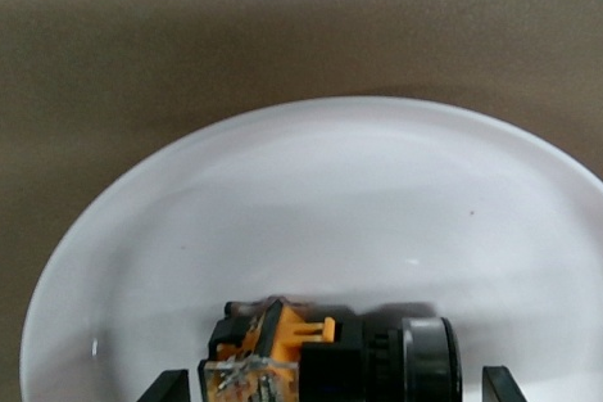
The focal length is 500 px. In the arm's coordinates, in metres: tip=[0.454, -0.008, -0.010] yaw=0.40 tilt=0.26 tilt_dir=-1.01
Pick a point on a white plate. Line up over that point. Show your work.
White plate: at (366, 208)
Spot straight below the gripper: (335, 376)
Gap right in the image ≈ 0.010 m
Gap up in the image ≈ 0.062 m
Image right, in the arm's axes = (cos(yaw), sin(yaw)) = (cos(0.40), sin(0.40)) = (0.921, 0.389)
Image up, in the arm's axes = (-sin(yaw), cos(yaw)) = (-0.389, 0.921)
Move = gap right × image right + gap up × image up = 0.010 × (0.921, 0.389) + 0.062 × (-0.389, 0.921) = (-0.015, 0.061) m
New position = tip + move = (0.454, -0.008) + (-0.015, 0.061) = (0.439, 0.053) m
Distance to move = √((-0.015)² + 0.061²) = 0.063 m
Already lined up (within 0.02 m)? 0.063 ≥ 0.02, so no
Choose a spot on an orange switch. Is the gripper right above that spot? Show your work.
Orange switch: at (327, 383)
Spot straight below the gripper: (335, 376)
Gap right in the image ≈ -0.001 m
Gap up in the image ≈ 0.025 m
Image right, in the arm's axes = (cos(yaw), sin(yaw)) = (cos(0.40), sin(0.40)) = (0.921, 0.389)
Image up, in the arm's axes = (-sin(yaw), cos(yaw)) = (-0.389, 0.921)
Move = gap right × image right + gap up × image up = -0.001 × (0.921, 0.389) + 0.025 × (-0.389, 0.921) = (-0.011, 0.023) m
New position = tip + move = (0.454, -0.008) + (-0.011, 0.023) = (0.443, 0.015) m
Distance to move = √((-0.011)² + 0.023²) = 0.025 m
Lined up (within 0.02 m)? 0.025 ≥ 0.02, so no
